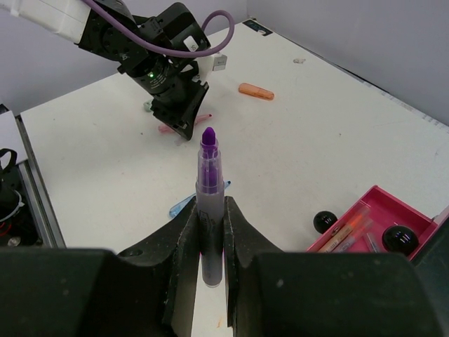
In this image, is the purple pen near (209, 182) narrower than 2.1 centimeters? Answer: Yes.
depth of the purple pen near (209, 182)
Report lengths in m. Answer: 0.102
